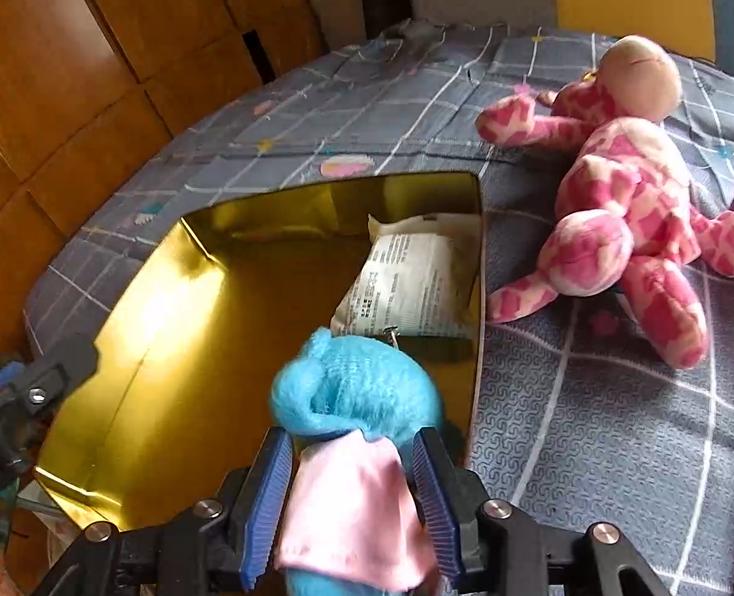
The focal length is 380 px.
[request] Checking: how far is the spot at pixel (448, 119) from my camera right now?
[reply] 40 cm.
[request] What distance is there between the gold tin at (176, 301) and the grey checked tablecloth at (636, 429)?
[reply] 37 cm.
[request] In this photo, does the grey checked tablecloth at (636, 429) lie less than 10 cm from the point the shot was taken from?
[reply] No.
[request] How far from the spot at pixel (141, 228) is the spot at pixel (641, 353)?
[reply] 58 cm.
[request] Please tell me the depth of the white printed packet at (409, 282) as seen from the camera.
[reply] 22 cm.
